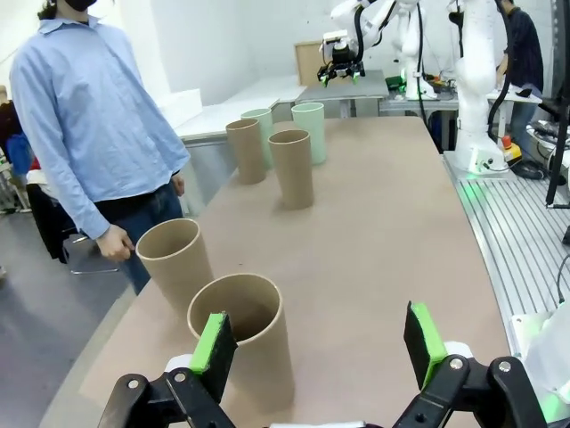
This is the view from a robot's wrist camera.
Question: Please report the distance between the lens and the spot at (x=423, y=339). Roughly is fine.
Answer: I'd estimate 10 cm.

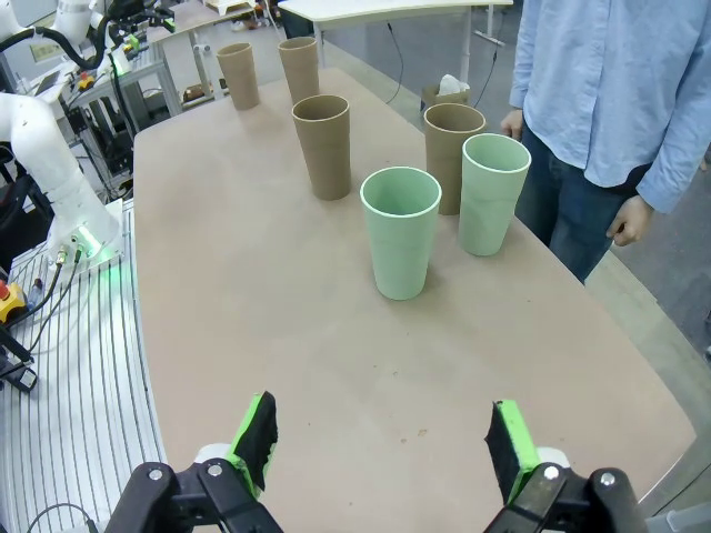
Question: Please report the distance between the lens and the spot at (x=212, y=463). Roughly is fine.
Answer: I'd estimate 9 cm.

